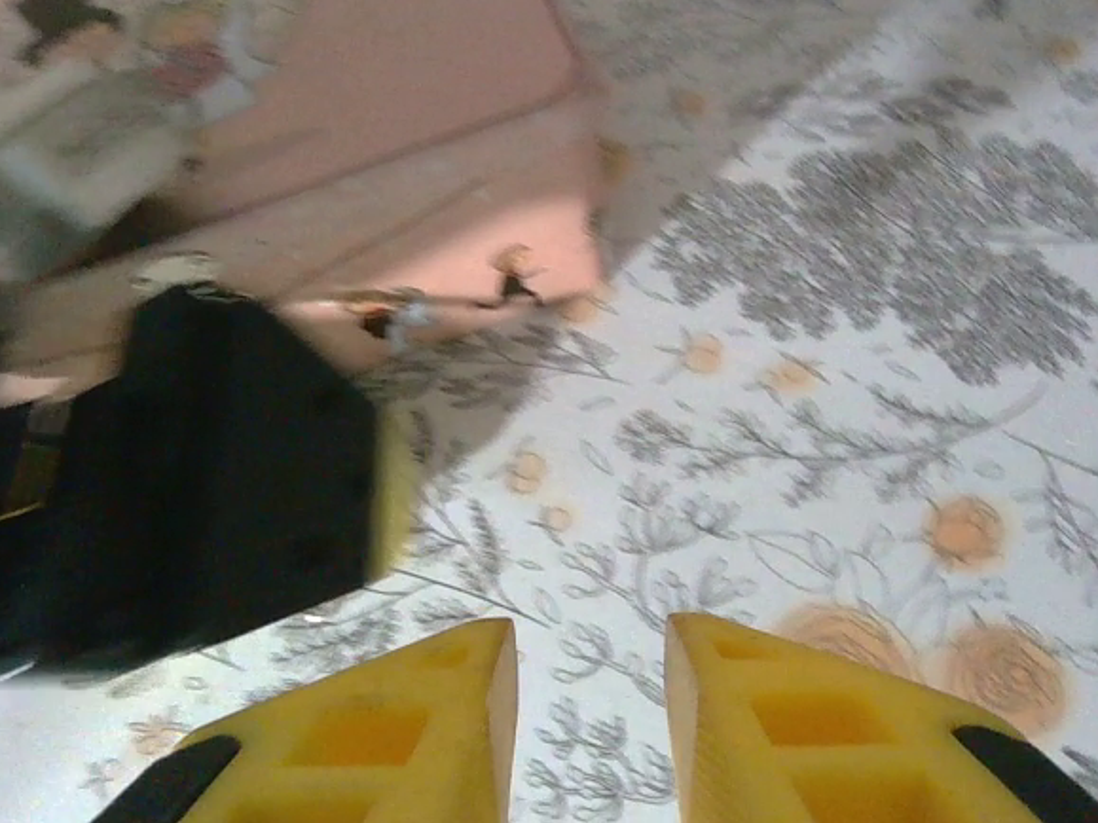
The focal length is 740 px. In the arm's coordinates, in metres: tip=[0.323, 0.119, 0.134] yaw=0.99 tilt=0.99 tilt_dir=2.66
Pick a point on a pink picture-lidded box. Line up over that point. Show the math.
Pink picture-lidded box: at (384, 91)
Spot straight below the gripper: (655, 738)
Error right in the picture: about -0.058 m
Error up in the picture: about 0.154 m
Picture right, in the arm's axes = (cos(yaw), sin(yaw)) = (cos(0.99), sin(0.99)) = (0.549, 0.836)
Picture up, in the arm's axes = (-sin(yaw), cos(yaw)) = (-0.836, 0.549)
Move = error right * picture right + error up * picture up = -0.058 * (0.549, 0.836) + 0.154 * (-0.836, 0.549) = (-0.161, 0.036) m
Target = tip + move = (0.323, 0.119) + (-0.161, 0.036) = (0.162, 0.155) m
Length of the move = sqrt((-0.161)^2 + 0.036^2) = 0.165 m
Lined up already (within 0.02 m)? 0.165 >= 0.02, so no
